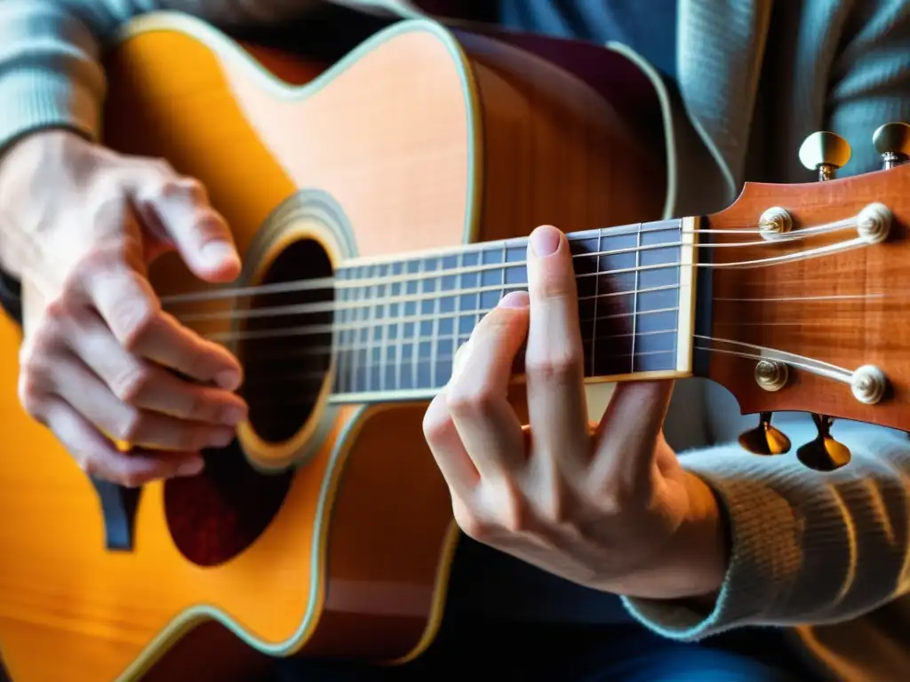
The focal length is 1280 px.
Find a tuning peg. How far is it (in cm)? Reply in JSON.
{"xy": [824, 448], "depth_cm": 79.1}
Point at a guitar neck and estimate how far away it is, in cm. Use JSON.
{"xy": [470, 284], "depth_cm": 92.1}
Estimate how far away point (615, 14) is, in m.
1.156
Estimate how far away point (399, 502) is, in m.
1.084
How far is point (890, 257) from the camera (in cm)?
74.9
